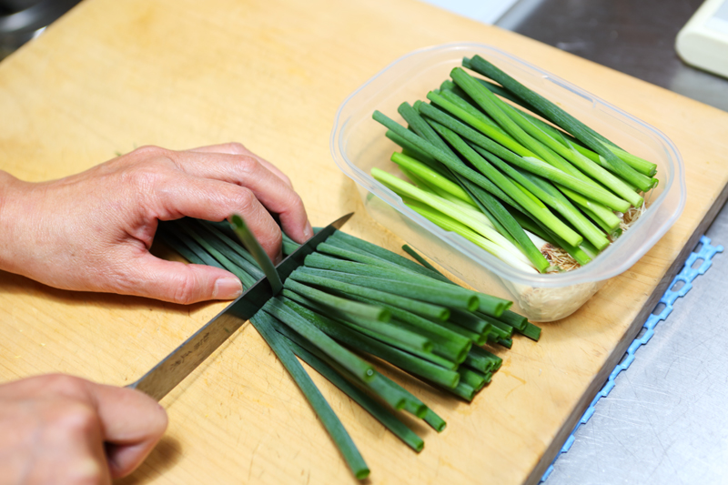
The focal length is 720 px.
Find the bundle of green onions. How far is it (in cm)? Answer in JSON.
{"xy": [362, 324], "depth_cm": 31.9}
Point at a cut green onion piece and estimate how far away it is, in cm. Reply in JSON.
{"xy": [379, 348], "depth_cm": 33.4}
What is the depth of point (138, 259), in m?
0.366
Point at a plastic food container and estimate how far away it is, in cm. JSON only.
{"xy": [460, 251], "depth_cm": 35.5}
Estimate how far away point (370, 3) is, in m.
0.512
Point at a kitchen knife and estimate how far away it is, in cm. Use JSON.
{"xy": [225, 323], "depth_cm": 35.8}
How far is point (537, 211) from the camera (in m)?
0.359
